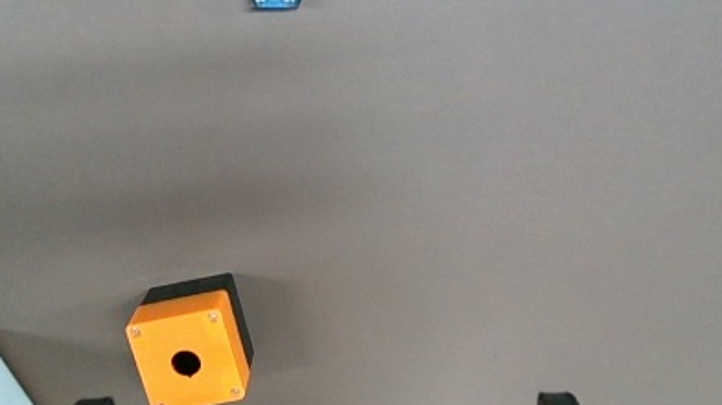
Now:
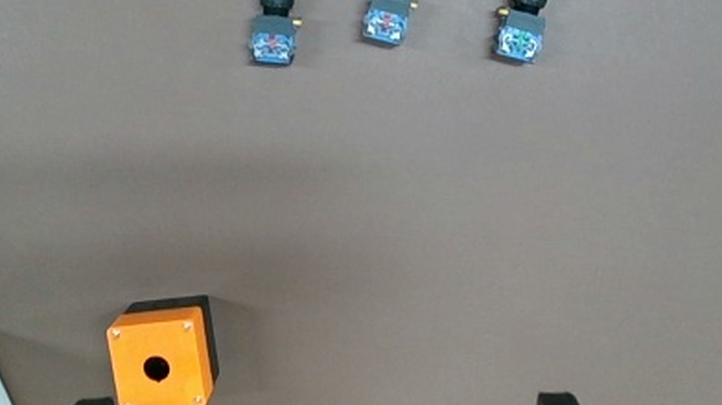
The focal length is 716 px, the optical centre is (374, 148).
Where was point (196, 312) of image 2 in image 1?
[222, 297]
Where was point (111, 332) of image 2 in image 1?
[131, 329]
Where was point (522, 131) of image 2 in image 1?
[571, 60]
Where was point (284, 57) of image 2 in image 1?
[290, 0]
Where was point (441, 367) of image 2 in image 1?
[494, 324]
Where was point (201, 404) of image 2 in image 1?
[239, 395]
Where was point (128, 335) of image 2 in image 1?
[150, 332]
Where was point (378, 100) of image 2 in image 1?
[404, 39]
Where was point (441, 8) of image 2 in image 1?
out of view
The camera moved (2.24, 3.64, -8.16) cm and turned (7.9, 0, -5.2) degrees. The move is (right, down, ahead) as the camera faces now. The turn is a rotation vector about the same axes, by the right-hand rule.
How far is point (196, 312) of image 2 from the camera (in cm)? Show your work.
In image 1: (222, 297)
Lens distortion: small
With the camera's turn undone = (222, 297) rotated by (-7.9, 0, 5.2) degrees = (198, 388)
Parallax in y = 388 - 312 = 76 px
Pixels from centre = 388 - 148 = 240 px
Depth = (focal length * move down - pixels from centre * move ahead) / parallax = (716 * 3.64 - 240 * (-8.16)) / 76 = (2606.24 - (-1958.4)) / 76 = 4564.64 / 76 = 60.1 cm
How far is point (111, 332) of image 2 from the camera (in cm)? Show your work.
In image 1: (131, 329)
Lens distortion: small
With the camera's turn undone = (131, 329) rotated by (-7.9, 0, 5.2) degrees = (100, 414)
Parallax in y = 414 - 332 = 82 px
Pixels from centre = 414 - 148 = 266 px
Depth = (focal length * move down - pixels from centre * move ahead) / parallax = (716 * 3.64 - 266 * (-8.16)) / 82 = (2606.24 - (-2170.56)) / 82 = 4776.8 / 82 = 58.3 cm
